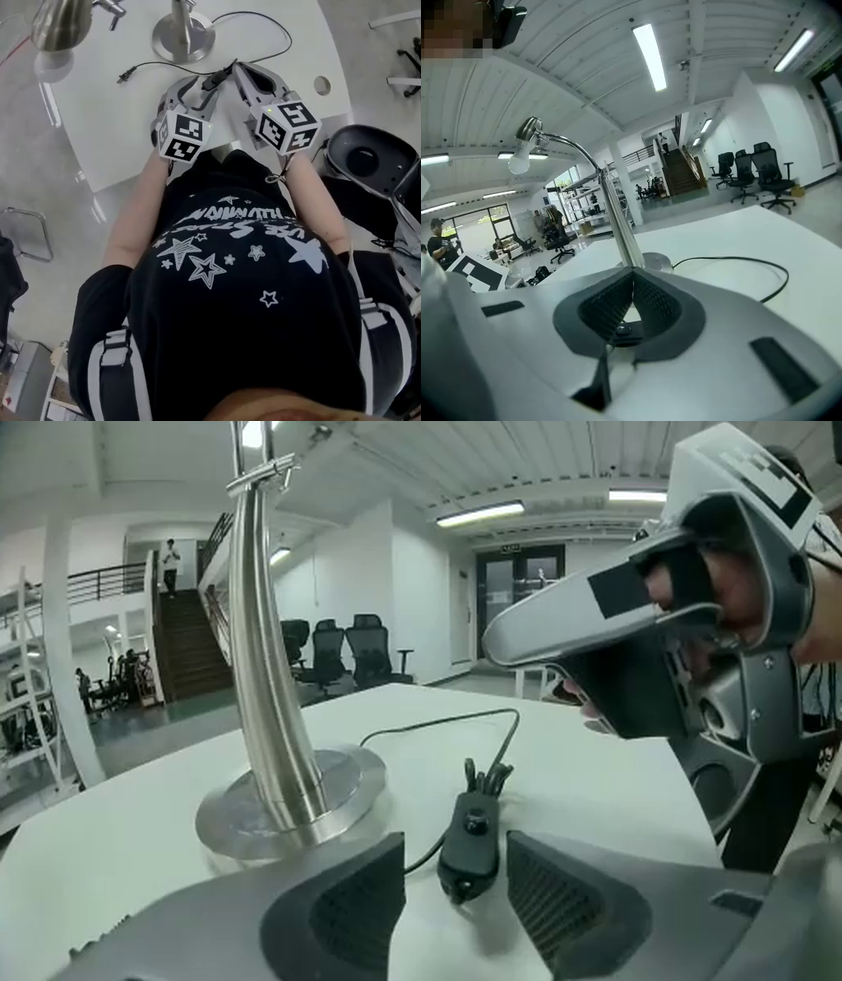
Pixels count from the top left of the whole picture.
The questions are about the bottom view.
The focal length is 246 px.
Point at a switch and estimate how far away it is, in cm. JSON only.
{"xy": [471, 849], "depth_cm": 10.7}
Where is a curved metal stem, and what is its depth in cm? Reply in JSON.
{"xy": [274, 712], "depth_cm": 13.1}
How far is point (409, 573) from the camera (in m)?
3.264
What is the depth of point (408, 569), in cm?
322.2
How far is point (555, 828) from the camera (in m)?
0.163
